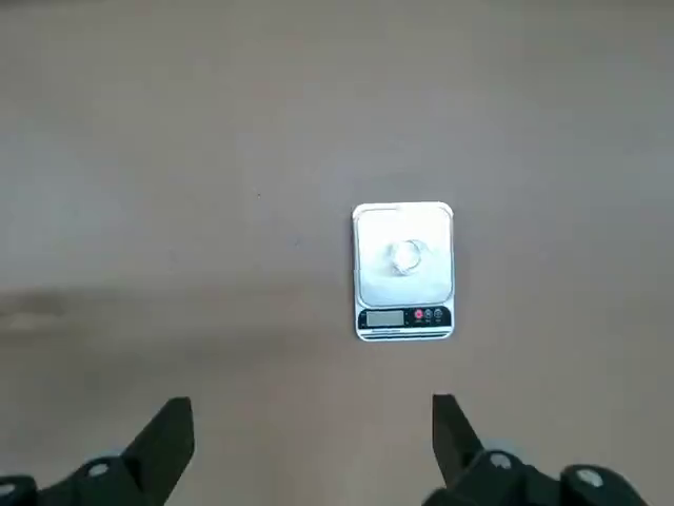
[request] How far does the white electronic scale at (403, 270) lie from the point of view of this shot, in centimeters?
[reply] The white electronic scale at (403, 270) sits about 58.9cm away.
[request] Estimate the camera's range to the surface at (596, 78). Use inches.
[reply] The camera is 24.1in from the surface at (596, 78).
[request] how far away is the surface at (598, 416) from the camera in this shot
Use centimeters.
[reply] Roughly 64.4cm.
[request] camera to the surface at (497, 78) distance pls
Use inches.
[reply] The camera is 23.9in from the surface at (497, 78).
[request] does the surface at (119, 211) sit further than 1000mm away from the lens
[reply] No.
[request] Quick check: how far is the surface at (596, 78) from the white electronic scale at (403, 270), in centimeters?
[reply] It comes to 41.5cm.
